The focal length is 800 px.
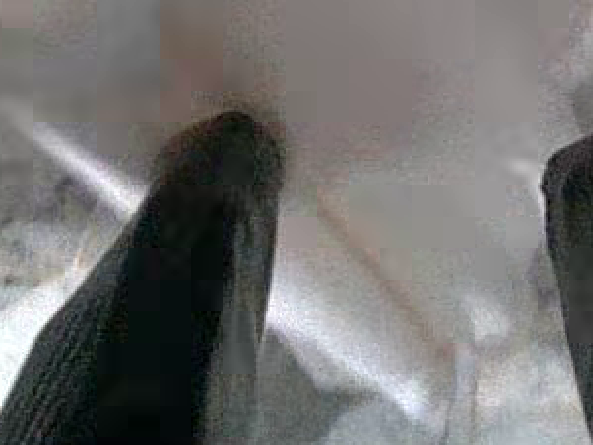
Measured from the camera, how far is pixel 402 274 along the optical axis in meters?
0.129

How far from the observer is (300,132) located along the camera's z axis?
10.4 centimetres

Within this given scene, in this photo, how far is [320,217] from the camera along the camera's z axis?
0.371 feet

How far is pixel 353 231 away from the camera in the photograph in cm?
11.8

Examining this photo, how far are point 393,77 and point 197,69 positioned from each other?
0.028 m

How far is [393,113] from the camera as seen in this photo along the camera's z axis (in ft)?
0.359

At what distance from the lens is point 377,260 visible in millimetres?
124

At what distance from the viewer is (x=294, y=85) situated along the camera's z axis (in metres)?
0.100

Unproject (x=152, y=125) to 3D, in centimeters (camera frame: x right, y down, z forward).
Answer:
(-1.7, -1.2, 9.5)

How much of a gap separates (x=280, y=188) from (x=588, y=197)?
37 millimetres

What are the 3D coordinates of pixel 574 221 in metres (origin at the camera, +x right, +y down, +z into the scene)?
(0.031, 0.000, 0.088)

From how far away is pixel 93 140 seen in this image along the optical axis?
9.4 centimetres

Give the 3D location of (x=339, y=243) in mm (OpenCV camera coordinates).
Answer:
(6, 3, 118)

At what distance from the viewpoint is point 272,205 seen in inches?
3.39
